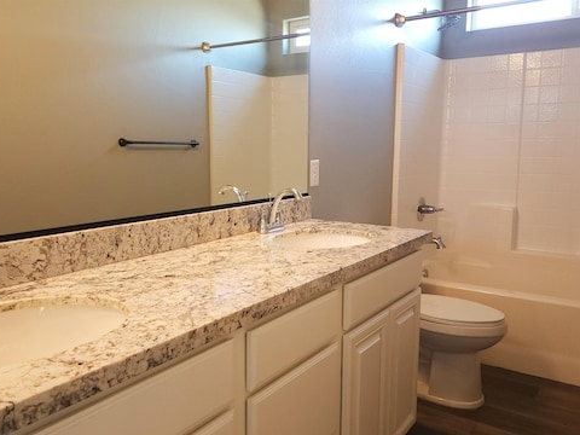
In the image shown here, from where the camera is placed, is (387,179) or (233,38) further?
(387,179)

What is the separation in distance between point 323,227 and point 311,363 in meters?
0.76

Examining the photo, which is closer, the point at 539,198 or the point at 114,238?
the point at 114,238

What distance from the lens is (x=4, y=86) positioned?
3.61ft

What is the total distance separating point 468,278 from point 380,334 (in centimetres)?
190

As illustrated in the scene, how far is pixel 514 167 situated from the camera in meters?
3.27

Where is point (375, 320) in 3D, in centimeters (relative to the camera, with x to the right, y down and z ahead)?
(27, 33, 165)

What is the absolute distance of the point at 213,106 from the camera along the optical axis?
5.61 ft

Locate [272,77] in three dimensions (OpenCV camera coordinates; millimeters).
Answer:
(-70, -551, 2009)

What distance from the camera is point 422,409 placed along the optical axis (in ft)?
7.99

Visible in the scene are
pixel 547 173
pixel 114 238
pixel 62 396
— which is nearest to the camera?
pixel 62 396

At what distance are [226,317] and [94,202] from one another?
22.8 inches

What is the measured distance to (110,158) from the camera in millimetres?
1359

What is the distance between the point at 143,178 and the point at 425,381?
183 cm

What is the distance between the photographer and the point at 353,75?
94.8 inches

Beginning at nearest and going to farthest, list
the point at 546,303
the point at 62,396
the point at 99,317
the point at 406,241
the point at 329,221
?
the point at 62,396, the point at 99,317, the point at 406,241, the point at 329,221, the point at 546,303

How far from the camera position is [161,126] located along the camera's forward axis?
151 centimetres

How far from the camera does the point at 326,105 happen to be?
2249 mm

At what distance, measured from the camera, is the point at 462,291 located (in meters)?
2.87

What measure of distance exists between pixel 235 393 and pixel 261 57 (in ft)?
4.34

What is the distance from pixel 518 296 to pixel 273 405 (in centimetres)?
204

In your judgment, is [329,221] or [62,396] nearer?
[62,396]

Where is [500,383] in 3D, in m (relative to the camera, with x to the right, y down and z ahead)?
(1.08, 0.85, 2.65)
